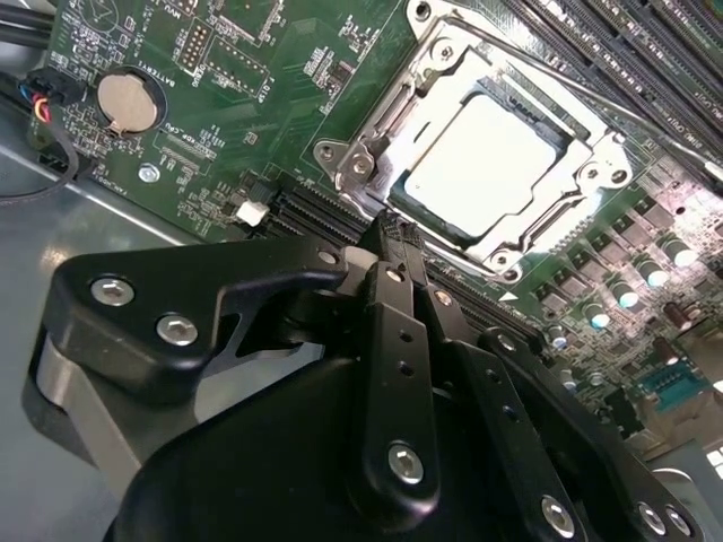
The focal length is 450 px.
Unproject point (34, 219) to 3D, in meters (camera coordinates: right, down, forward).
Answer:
(-0.121, -0.018, 0.165)

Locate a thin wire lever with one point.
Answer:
(569, 85)

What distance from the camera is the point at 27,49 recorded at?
0.162 metres

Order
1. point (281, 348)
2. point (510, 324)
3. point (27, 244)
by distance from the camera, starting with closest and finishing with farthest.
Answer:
point (281, 348) → point (27, 244) → point (510, 324)

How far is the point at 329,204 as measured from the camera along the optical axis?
176 millimetres

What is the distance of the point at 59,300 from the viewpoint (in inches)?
2.62

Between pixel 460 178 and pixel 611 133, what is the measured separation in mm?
55

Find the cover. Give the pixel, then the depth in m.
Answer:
(580, 185), 0.163 m

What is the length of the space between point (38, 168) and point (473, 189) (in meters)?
0.161

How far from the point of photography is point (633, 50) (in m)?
0.140

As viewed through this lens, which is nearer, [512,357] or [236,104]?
[512,357]

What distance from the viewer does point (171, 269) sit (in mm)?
82

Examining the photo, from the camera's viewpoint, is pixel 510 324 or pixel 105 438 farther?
pixel 510 324

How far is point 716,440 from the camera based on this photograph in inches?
7.80

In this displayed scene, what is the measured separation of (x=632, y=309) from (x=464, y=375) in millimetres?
150

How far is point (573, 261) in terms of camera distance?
18.7cm

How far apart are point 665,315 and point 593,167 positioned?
0.091 m

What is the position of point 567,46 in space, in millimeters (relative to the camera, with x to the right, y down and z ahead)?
(66, -70, 141)

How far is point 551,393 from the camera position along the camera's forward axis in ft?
0.337

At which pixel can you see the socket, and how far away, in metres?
[390, 125], 0.153 metres
